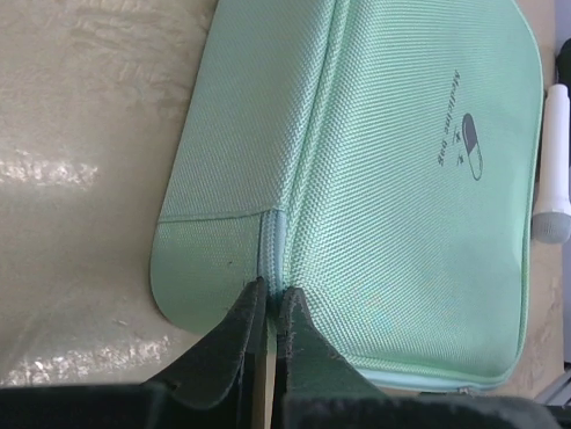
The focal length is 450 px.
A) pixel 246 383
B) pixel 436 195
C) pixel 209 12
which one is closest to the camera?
pixel 246 383

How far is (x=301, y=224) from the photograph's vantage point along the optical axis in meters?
0.158

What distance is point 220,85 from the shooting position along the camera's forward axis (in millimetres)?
202

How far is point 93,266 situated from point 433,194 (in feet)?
0.521

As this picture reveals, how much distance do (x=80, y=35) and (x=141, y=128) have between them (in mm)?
45

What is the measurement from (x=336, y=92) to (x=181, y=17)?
0.104 m

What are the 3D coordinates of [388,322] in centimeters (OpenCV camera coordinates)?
(4.3, 4.5, 18.7)

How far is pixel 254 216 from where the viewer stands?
6.33 inches

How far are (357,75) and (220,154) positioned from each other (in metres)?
0.063

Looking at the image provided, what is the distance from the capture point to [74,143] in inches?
7.53

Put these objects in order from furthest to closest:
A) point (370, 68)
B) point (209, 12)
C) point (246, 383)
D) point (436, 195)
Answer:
point (209, 12) → point (436, 195) → point (370, 68) → point (246, 383)

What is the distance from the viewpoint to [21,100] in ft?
0.584

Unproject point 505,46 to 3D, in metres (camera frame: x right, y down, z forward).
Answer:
(0.139, -0.106, 0.280)

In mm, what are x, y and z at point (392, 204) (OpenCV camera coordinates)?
(45, -4, 191)

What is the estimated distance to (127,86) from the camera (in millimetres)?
208

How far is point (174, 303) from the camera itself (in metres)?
0.194

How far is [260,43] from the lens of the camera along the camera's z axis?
19.3 cm

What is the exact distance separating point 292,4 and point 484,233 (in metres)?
0.164

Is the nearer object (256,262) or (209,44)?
(256,262)

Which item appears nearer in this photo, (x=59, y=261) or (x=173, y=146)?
(x=59, y=261)

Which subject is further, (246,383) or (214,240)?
(214,240)

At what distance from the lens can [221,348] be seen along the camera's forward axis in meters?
0.091

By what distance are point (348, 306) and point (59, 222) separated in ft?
0.398
